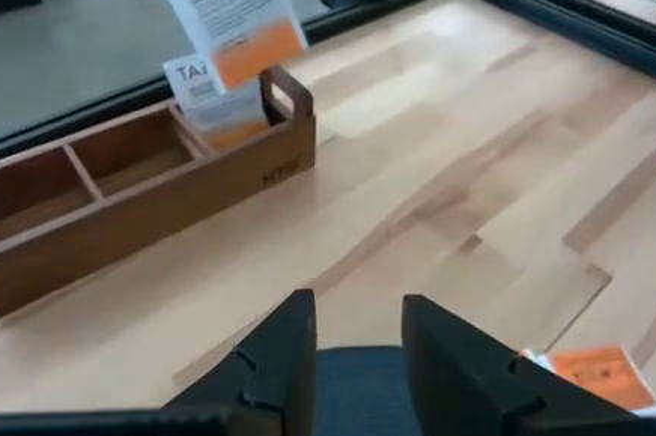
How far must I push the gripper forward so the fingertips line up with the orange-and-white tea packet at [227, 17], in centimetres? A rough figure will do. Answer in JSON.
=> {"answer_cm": 21}
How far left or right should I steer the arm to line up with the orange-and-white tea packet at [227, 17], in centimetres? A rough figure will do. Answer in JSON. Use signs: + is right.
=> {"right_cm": -7}
